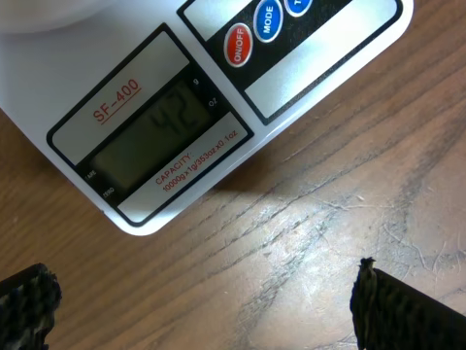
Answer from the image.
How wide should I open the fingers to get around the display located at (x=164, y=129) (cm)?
Close to 2.2 cm.
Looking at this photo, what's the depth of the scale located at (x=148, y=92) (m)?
0.125 m, roughly.
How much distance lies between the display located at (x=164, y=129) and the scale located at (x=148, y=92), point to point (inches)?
0.6 in or so.
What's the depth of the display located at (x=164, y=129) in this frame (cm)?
The camera is 12.9 cm from the display located at (x=164, y=129).
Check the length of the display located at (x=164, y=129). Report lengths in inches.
Around 2.0 in long.
